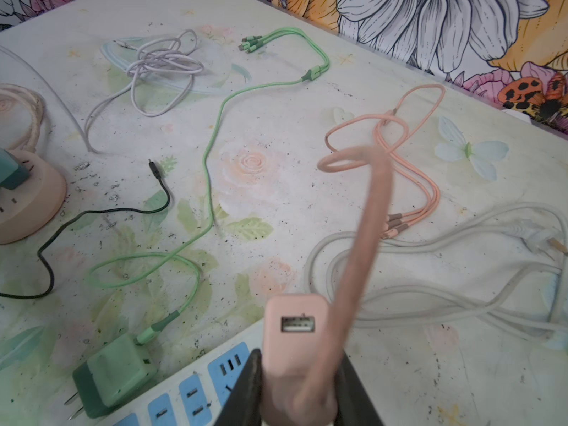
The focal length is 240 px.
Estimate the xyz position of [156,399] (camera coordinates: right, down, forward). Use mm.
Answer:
(-99, 136, 185)

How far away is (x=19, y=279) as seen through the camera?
0.26m

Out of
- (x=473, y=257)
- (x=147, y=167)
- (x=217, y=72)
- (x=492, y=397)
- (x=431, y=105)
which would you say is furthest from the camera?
(x=217, y=72)

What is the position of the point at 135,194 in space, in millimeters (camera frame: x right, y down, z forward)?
(-182, -20, 307)

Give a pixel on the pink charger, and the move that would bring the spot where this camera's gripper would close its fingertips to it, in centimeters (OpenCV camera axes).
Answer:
(293, 332), offset (-0.1, -1.5, -0.7)

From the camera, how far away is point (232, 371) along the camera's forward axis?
0.631 feet

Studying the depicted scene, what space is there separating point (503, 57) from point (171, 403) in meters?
0.60

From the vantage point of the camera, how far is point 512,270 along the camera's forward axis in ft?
0.83

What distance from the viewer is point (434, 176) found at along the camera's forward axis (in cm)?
31.4

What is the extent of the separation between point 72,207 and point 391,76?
19.64 inches

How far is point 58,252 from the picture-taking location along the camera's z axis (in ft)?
0.90

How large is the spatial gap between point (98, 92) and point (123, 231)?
24.6 cm

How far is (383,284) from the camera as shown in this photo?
0.25 metres

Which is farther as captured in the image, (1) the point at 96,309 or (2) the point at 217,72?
(2) the point at 217,72

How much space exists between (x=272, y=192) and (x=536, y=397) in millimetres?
325

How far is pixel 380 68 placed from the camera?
424mm

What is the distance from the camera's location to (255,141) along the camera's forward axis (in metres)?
0.34

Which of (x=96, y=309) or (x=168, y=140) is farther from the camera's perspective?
(x=168, y=140)
